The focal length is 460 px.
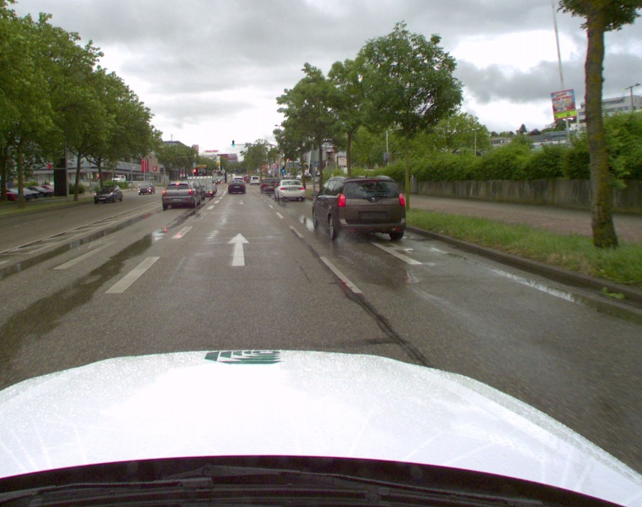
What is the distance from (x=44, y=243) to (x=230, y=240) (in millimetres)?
4829

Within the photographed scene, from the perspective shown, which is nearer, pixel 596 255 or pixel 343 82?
pixel 596 255

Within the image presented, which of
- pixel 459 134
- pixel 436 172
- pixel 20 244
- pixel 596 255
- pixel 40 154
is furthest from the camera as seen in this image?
pixel 459 134

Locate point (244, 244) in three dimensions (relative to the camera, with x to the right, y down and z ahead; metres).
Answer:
(-1.85, -0.20, 10.76)

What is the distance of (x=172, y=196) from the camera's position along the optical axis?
937 inches

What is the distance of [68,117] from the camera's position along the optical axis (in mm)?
28591

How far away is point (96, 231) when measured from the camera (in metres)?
13.7

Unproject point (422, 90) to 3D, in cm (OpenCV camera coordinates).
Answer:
(320, -522, 1509)

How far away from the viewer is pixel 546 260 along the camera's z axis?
27.7 ft

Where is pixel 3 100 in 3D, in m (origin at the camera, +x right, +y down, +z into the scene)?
(-15.45, -7.17, 19.13)

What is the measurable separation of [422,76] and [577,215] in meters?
6.03

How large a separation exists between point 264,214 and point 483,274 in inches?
506

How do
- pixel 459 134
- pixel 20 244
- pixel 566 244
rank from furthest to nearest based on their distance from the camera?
pixel 459 134 > pixel 20 244 > pixel 566 244

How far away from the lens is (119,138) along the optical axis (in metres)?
40.7

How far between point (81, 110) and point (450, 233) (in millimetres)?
25404

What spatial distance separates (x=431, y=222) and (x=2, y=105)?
65.6 ft

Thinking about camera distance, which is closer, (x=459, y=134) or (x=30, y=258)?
(x=30, y=258)

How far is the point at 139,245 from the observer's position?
1026 centimetres

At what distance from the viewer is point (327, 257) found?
9.26 m

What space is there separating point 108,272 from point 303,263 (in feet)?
11.2

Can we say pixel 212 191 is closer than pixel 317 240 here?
No

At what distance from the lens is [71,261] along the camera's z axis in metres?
8.41

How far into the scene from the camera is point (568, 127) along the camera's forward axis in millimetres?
16894
